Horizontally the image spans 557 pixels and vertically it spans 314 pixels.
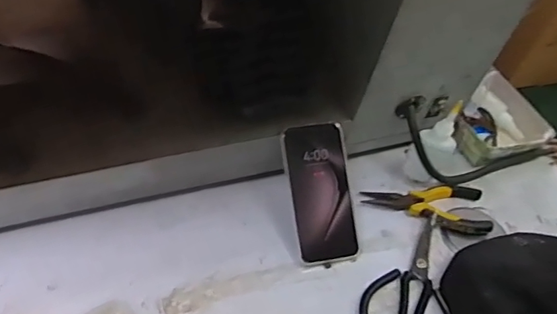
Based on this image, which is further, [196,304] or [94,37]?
[94,37]

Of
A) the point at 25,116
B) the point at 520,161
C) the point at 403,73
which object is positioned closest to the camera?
the point at 25,116

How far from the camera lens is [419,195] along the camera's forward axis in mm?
673

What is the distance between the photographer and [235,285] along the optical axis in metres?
0.560

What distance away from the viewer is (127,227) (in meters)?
0.575

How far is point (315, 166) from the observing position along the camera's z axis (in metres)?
0.600

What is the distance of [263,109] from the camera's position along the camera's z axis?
1.924 ft

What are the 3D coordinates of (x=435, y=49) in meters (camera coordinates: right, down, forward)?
(0.173, -0.122, 0.592)

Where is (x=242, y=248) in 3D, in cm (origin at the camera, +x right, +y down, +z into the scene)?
(-4.5, 10.9, 59.2)

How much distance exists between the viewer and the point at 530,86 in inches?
88.23

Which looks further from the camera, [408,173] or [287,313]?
[408,173]

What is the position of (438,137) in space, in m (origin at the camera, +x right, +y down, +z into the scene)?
(0.198, -0.025, 0.662)

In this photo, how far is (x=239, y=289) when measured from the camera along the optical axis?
558mm

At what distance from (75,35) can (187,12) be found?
0.169 metres

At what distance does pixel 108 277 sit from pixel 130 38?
0.291 metres

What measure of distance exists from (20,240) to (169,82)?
25.7 centimetres

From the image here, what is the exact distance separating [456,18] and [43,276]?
0.530m

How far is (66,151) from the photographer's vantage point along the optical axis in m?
0.537

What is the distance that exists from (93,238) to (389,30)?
1.328ft

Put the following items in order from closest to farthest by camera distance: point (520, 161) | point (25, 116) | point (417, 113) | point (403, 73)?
point (25, 116) < point (403, 73) < point (417, 113) < point (520, 161)

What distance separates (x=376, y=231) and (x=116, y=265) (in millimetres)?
320

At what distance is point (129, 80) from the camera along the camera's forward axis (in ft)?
1.905

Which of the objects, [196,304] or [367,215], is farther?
[367,215]
